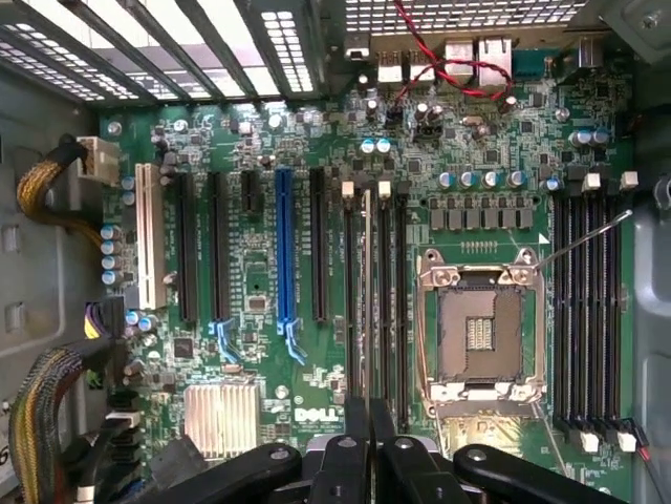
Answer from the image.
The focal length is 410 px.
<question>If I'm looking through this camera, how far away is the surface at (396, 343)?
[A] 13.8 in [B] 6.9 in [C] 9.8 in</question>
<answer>C</answer>
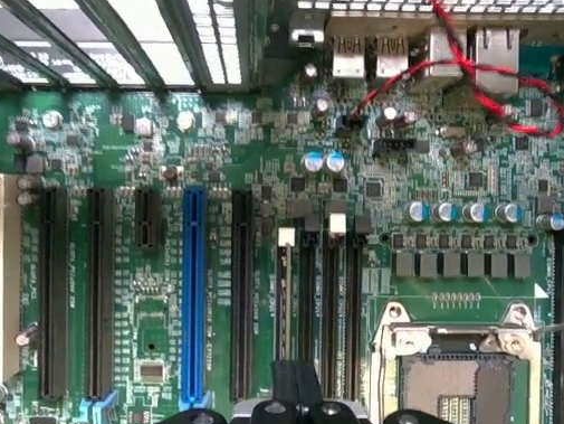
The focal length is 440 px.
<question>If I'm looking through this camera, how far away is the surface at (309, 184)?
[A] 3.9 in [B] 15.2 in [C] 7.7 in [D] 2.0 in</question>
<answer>C</answer>
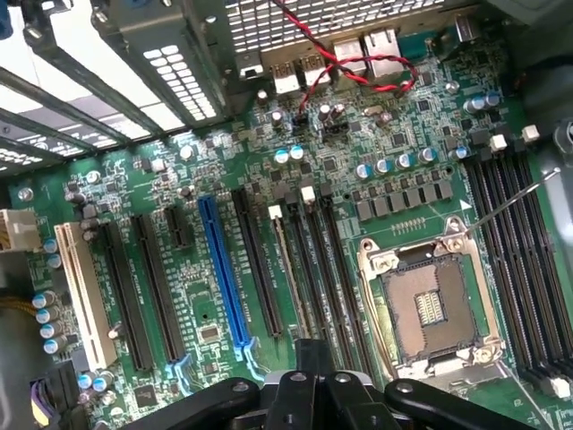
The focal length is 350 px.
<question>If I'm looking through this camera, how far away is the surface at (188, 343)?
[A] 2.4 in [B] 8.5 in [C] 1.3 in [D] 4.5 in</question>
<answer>B</answer>
